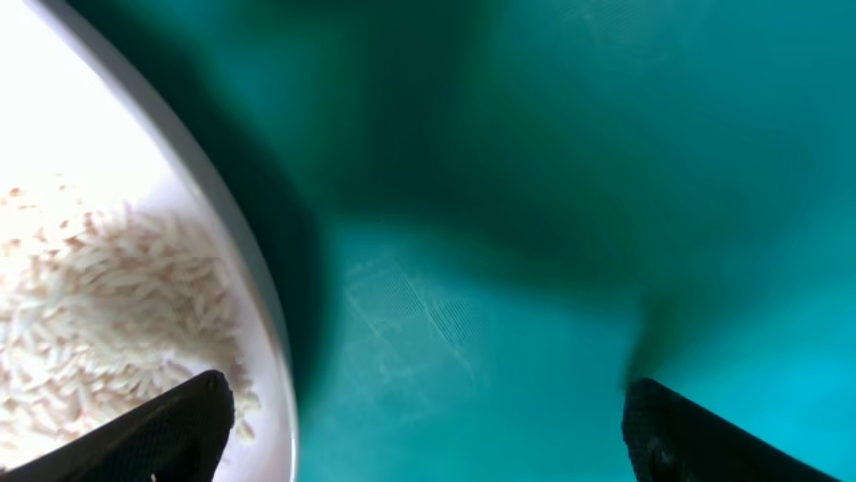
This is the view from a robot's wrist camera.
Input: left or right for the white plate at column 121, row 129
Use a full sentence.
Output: The lateral correction needed for the white plate at column 121, row 129 is to the left.
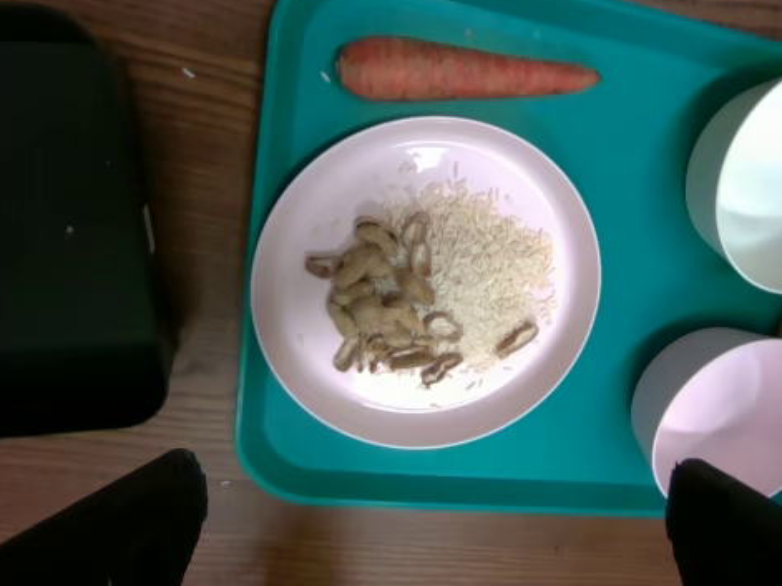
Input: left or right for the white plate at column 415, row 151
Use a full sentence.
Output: The lateral correction needed for the white plate at column 415, row 151 is to the left.
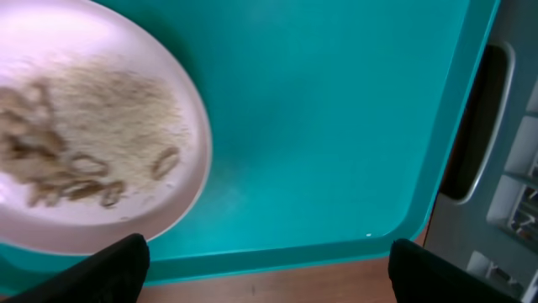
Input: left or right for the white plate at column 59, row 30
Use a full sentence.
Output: The lateral correction needed for the white plate at column 59, row 30 is to the left.
